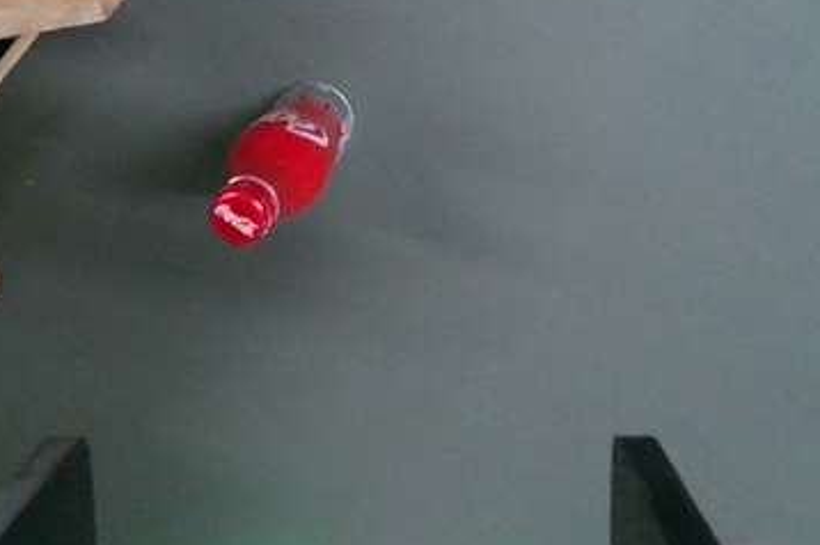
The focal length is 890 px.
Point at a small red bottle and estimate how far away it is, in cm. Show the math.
Pixel: (282, 156)
Endpoints: (245, 129), (315, 199)
Size in the image = sqrt((315 - 245)^2 + (199 - 129)^2) = 99 px
Actual size ≈ 5.1 cm
Depth = focal length * actual size / size in the image = 890 * 5.1 / 99 = 45.8 cm
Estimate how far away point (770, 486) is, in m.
0.631
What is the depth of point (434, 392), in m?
0.628
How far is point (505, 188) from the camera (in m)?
0.584
